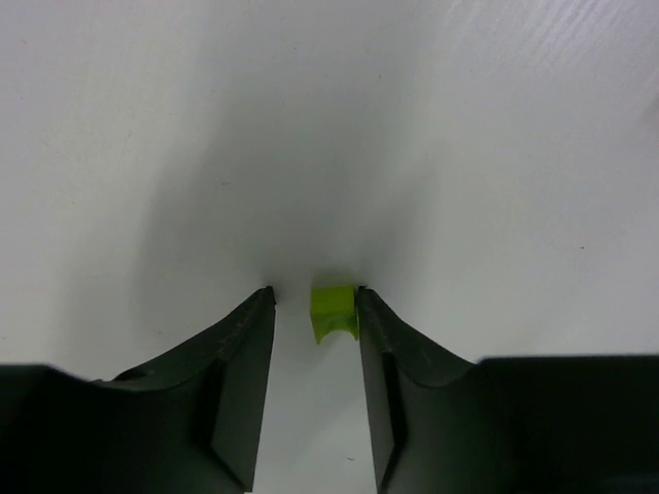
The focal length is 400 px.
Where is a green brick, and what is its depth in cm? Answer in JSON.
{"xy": [333, 304], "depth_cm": 14.4}
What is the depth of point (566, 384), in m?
0.032
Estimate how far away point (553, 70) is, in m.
0.107
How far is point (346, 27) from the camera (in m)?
0.102
